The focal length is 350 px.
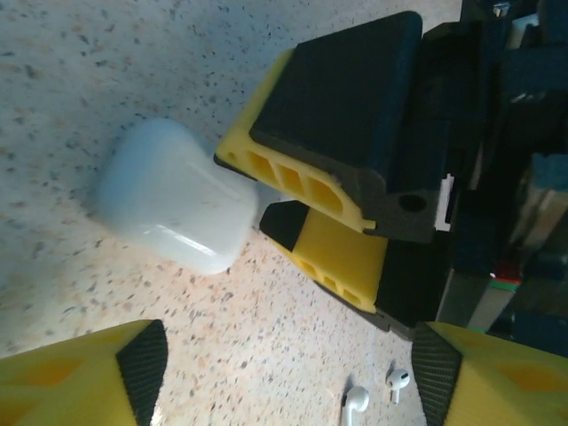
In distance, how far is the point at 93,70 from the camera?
11.3 cm

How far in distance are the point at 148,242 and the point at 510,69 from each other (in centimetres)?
11.7

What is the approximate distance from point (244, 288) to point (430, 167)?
0.119m

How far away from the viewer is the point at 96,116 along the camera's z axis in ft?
0.374

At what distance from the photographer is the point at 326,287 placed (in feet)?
0.542

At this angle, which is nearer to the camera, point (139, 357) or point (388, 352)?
point (139, 357)

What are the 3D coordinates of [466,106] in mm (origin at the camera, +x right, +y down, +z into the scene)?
(41, -24, 78)

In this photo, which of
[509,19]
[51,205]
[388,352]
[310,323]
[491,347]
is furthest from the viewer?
[388,352]

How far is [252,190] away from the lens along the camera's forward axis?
0.159m

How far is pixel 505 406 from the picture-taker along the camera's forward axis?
0.190 ft

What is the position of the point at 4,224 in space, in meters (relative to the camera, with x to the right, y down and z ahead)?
(-0.077, 0.003, 0.094)

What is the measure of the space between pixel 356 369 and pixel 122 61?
0.249 meters

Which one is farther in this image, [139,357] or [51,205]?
[51,205]

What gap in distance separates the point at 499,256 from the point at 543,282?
11 mm

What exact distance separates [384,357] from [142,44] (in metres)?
0.297

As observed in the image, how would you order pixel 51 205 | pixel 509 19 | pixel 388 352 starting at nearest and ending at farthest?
pixel 51 205, pixel 509 19, pixel 388 352

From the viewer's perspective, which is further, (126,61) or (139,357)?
(126,61)

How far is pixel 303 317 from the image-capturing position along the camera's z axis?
207mm

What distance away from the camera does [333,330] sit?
0.772 ft

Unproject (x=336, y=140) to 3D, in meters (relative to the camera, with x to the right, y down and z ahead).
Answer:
(0.012, -0.016, 0.076)

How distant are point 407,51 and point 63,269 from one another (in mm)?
117

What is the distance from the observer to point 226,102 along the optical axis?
0.161 meters

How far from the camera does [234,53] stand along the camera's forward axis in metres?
0.164
